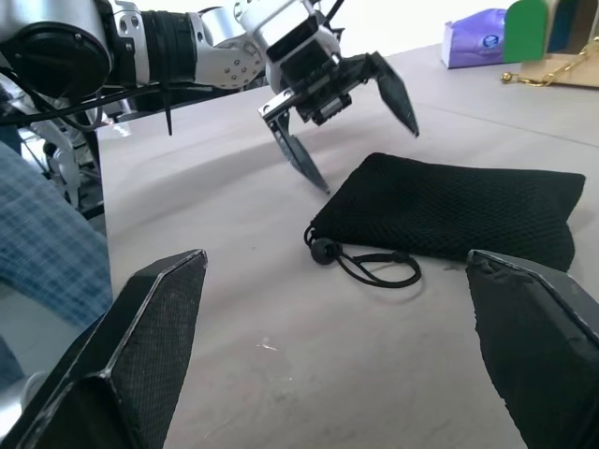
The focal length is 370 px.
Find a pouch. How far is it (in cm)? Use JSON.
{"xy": [459, 210], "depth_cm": 22.9}
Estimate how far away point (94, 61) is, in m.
0.250
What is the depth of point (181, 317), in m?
0.081
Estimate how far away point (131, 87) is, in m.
0.299
